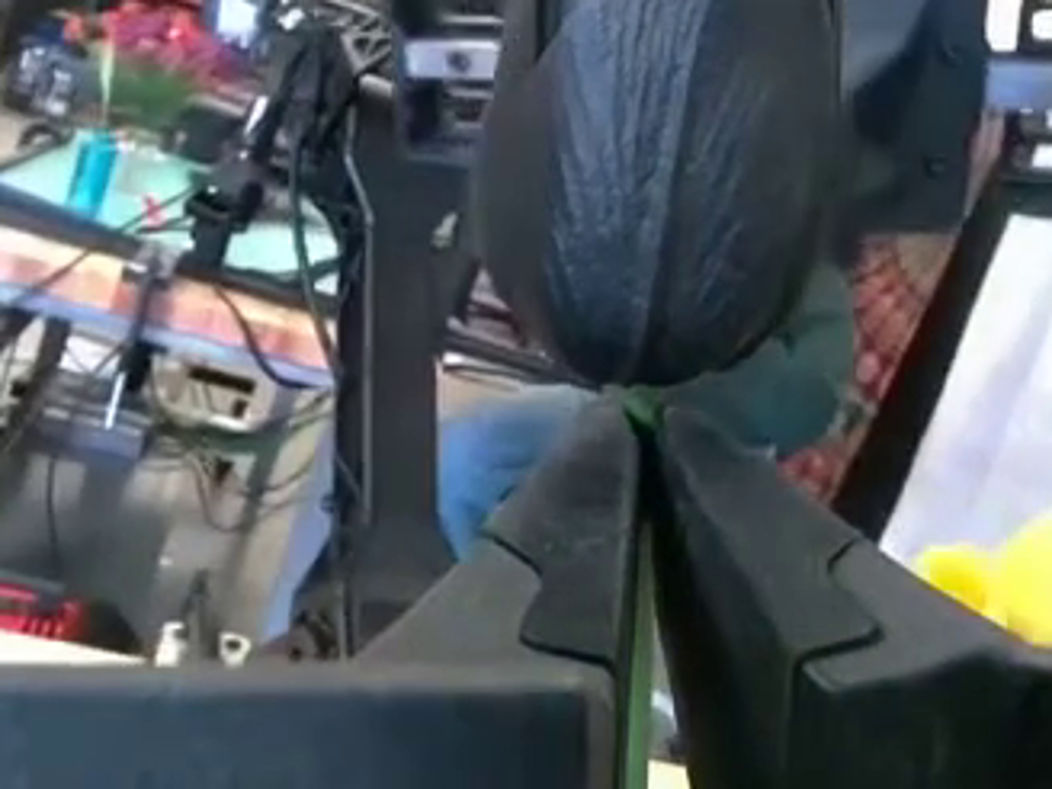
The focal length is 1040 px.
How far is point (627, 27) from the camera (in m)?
0.093
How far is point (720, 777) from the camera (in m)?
0.076
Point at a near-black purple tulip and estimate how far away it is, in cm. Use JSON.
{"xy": [662, 126], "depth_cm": 9.0}
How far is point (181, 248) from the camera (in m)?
1.526
